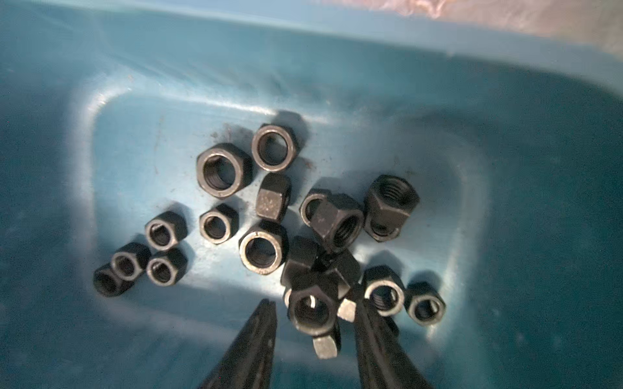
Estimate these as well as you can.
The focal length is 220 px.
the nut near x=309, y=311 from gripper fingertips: 3mm
